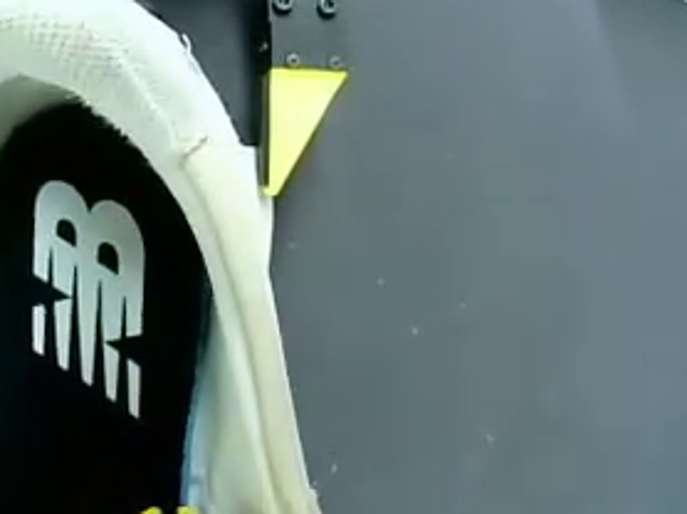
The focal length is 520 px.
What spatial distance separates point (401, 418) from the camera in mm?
178

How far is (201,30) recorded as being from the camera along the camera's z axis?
16.4 centimetres

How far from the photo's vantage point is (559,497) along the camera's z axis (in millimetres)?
199

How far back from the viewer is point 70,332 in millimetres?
115

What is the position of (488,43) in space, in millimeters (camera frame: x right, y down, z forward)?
(63, -84, 193)

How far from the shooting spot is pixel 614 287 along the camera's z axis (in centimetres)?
20.6

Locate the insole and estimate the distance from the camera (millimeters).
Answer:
(85, 312), 116 millimeters

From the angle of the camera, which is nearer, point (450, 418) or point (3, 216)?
point (3, 216)

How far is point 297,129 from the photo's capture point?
0.14 m

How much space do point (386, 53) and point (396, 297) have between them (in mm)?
86

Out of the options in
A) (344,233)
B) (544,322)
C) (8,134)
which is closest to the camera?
(8,134)

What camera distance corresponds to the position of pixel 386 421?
176 millimetres

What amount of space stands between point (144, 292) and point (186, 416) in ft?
0.11

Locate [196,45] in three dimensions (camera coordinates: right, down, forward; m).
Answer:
(-0.045, -0.073, 0.163)

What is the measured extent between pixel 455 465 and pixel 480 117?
127 millimetres

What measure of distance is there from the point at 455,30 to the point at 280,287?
0.12 m

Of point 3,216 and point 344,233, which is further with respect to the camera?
point 344,233

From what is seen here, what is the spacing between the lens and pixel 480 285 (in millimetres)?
187
